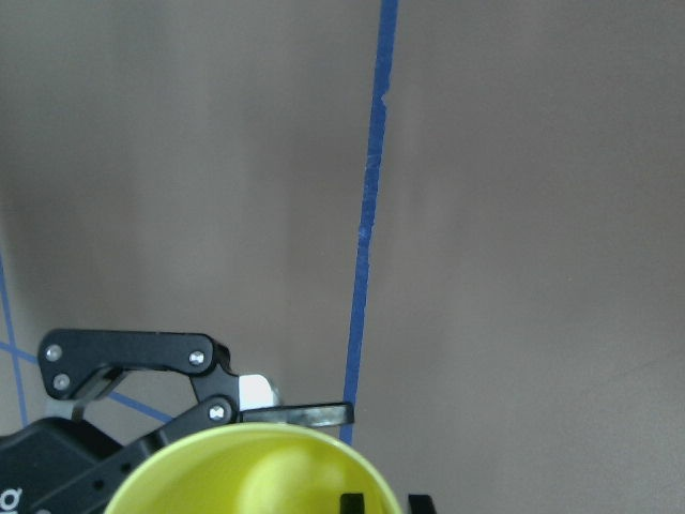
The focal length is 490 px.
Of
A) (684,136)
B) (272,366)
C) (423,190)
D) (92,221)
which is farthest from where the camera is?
(92,221)

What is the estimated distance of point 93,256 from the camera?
44.1cm

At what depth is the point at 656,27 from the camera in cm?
22.4

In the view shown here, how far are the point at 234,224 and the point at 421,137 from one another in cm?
15.2

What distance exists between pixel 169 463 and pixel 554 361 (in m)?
0.23

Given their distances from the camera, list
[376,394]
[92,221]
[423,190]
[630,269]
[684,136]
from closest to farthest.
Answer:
[684,136] → [630,269] → [423,190] → [376,394] → [92,221]

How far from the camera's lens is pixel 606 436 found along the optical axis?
0.28 metres

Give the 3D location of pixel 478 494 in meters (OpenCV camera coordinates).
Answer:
(0.092, 0.161, 0.332)

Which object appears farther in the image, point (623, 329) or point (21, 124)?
point (21, 124)

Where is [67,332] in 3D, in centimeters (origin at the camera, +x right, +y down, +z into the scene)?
(-8.2, 2.3, 14.6)

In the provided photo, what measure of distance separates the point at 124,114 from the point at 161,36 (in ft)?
0.23

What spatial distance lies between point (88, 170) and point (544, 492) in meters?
0.42

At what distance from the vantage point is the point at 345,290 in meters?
0.34

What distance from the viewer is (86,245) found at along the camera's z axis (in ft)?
1.45

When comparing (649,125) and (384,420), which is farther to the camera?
(384,420)

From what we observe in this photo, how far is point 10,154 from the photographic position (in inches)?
17.93

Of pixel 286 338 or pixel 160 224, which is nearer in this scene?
pixel 286 338

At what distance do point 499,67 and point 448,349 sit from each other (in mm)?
168

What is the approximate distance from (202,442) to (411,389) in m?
0.21

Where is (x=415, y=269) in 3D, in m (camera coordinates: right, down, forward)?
(0.046, 0.009, 0.308)

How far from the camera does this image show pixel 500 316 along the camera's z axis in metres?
0.29

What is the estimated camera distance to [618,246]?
0.26 m

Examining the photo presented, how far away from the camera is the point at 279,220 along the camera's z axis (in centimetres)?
34.3
